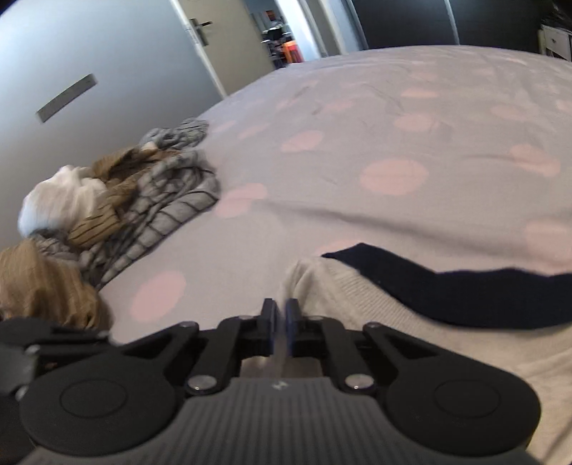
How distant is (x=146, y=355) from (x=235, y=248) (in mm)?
191

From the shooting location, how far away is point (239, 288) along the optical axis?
22.1cm

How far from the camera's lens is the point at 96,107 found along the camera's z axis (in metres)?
1.227

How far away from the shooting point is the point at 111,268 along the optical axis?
31.4cm

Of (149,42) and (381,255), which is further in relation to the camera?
(149,42)

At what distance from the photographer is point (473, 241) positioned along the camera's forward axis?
16.4cm

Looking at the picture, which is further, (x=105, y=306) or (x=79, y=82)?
(x=79, y=82)

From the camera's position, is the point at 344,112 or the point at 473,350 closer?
the point at 473,350

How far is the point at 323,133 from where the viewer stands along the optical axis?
1.280ft

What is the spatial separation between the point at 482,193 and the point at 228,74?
2.130 meters

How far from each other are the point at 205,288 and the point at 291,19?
12.191ft

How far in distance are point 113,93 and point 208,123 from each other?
1.121 m

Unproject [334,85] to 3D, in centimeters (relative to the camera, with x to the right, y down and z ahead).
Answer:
(13.6, -39.7, 59.8)

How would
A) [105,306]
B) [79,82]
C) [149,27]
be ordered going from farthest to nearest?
[149,27]
[79,82]
[105,306]

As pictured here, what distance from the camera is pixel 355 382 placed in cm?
5.7

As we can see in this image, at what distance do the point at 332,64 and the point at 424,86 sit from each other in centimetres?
55.8

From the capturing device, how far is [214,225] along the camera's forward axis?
12.03 inches

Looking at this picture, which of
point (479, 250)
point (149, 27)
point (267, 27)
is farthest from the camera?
point (267, 27)

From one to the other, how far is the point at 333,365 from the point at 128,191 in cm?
36.2

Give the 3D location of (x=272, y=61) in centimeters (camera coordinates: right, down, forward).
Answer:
(-9.1, -176.6, 222.1)

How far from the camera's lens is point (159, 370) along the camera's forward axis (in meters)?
0.058

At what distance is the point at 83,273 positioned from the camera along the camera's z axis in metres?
0.297

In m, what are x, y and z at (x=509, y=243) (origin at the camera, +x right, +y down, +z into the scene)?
(0.172, 0.002, 0.148)
